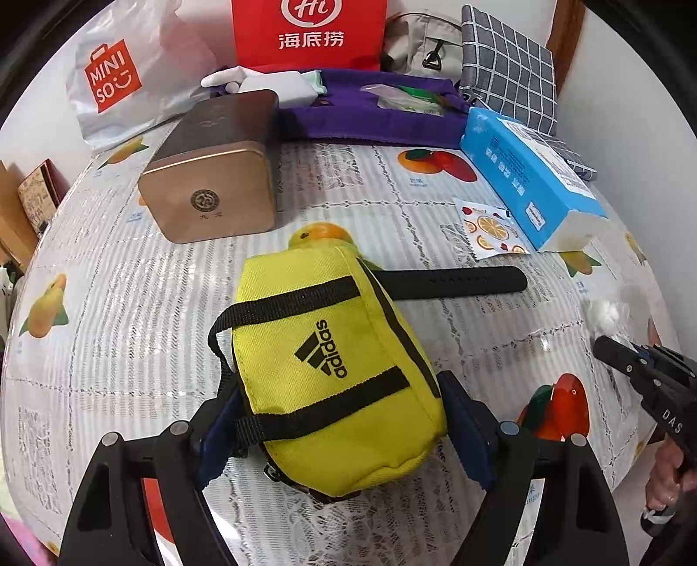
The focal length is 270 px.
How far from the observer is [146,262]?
0.489ft

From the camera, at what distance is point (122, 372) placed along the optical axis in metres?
0.111

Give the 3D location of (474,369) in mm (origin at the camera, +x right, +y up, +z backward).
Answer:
(71, -36, -130)

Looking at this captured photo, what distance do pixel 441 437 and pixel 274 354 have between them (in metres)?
0.074

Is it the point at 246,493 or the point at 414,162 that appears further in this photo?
the point at 414,162

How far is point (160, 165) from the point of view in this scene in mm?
108

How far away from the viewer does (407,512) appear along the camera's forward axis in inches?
3.70

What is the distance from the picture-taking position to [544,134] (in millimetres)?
345

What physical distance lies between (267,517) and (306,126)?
0.285 meters

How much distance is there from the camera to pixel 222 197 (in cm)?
13.5

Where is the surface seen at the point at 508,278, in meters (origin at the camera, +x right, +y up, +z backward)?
(0.112, 0.016, -0.158)

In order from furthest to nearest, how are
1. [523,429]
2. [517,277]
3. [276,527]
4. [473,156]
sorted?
[473,156], [517,277], [276,527], [523,429]

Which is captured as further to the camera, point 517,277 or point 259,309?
point 517,277

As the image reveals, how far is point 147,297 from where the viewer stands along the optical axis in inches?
5.38

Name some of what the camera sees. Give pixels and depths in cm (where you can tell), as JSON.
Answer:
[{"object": "pale shopping bag", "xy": [117, 82]}, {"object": "red shopping bag", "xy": [309, 35]}, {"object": "fruit-print desk", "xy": [108, 314]}, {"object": "yellow pouch", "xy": [336, 369], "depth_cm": 10.1}, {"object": "black strap", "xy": [457, 283], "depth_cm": 15.4}]

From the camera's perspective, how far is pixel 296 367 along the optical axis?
0.330 ft

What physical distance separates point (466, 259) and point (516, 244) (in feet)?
0.191

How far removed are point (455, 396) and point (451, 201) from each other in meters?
0.167
